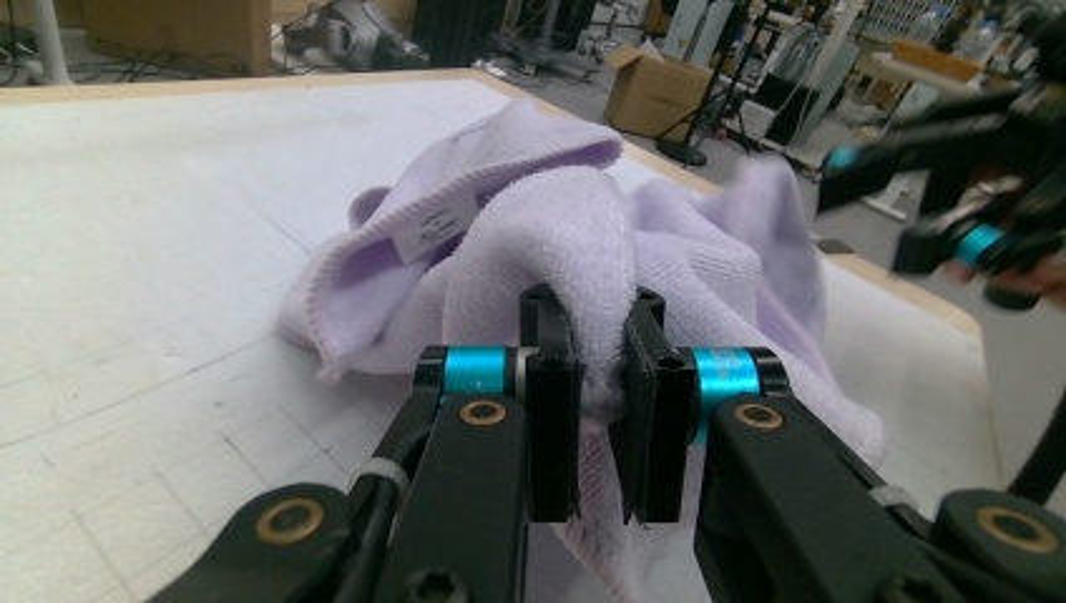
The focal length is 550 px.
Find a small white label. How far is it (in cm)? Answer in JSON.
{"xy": [423, 234], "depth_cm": 17.4}
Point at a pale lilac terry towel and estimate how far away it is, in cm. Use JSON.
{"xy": [546, 239], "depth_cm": 10.5}
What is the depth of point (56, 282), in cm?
20.3
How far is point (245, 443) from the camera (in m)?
0.172
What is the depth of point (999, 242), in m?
0.229
